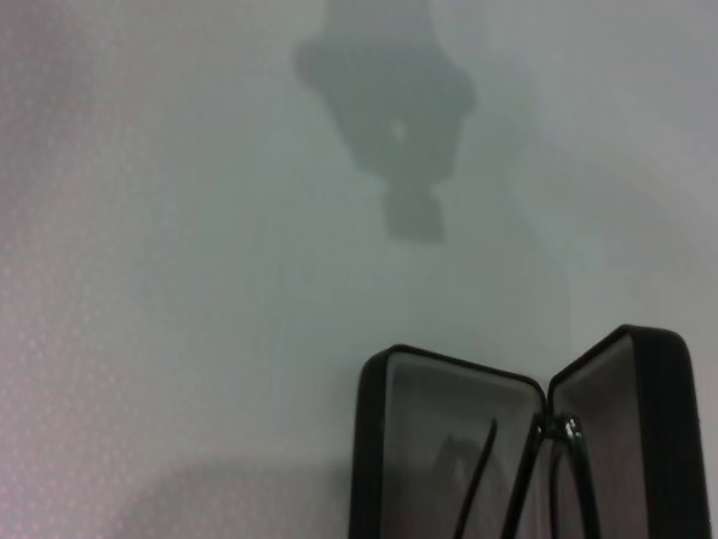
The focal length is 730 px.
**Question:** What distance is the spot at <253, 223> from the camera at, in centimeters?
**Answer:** I'd estimate 24.1 cm.

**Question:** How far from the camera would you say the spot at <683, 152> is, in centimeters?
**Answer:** I'd say 39.2 cm.

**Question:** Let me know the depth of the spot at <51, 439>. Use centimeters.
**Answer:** The camera is 19.2 cm from the spot at <51, 439>.

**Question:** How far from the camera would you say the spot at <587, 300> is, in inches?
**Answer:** The spot at <587, 300> sits about 12.5 in away.

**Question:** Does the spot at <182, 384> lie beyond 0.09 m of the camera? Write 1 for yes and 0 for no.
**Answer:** 1

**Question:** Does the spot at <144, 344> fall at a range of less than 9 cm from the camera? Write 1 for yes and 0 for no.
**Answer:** 0

